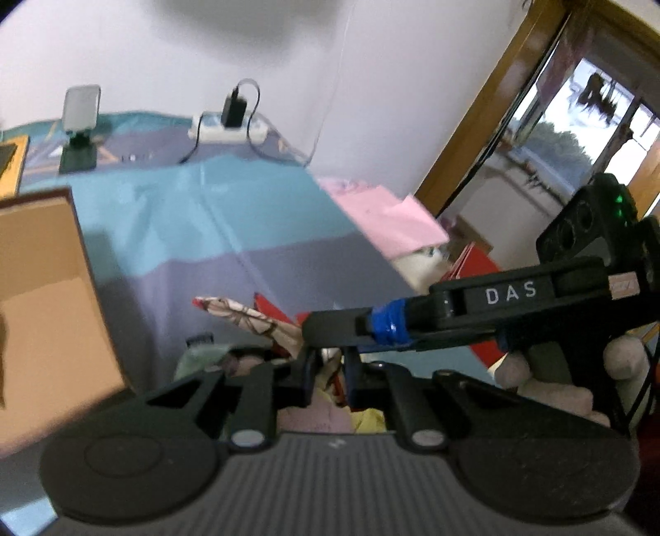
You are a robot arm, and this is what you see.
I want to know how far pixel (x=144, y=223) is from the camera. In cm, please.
32.9
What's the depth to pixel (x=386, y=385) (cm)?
8.9
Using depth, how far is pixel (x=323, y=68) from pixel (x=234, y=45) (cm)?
25.0
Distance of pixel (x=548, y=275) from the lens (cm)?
9.5
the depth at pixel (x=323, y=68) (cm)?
65.0
